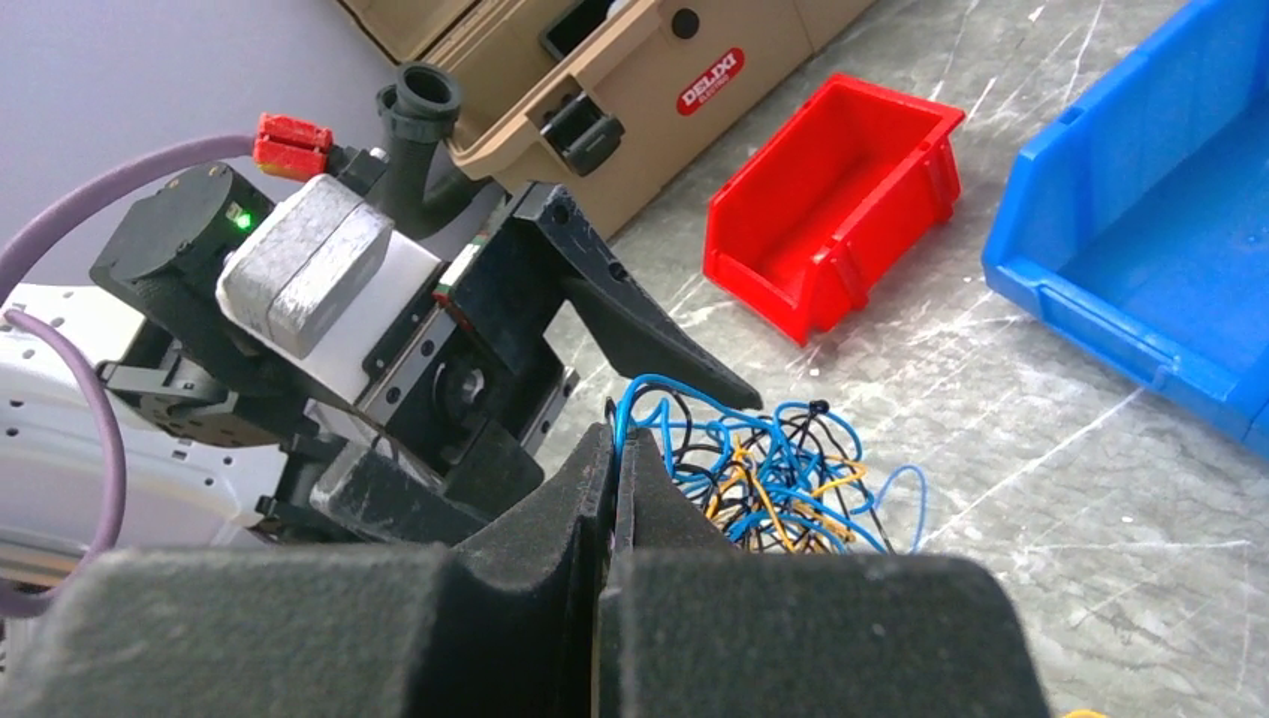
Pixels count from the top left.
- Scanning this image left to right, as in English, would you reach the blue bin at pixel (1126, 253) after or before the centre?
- after
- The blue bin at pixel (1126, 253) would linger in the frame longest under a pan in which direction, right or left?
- right
